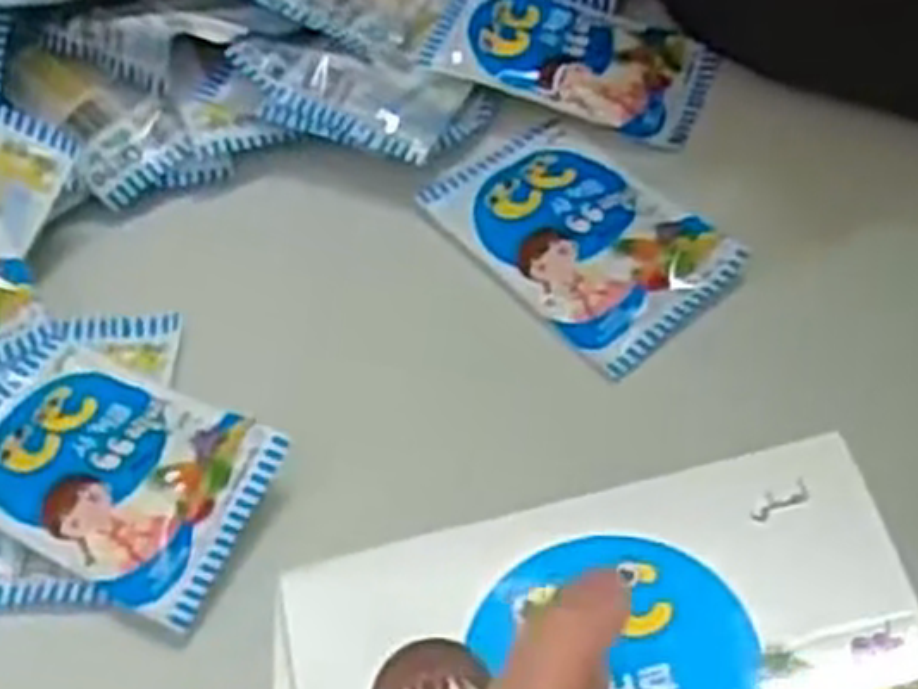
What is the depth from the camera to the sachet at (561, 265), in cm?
46.8
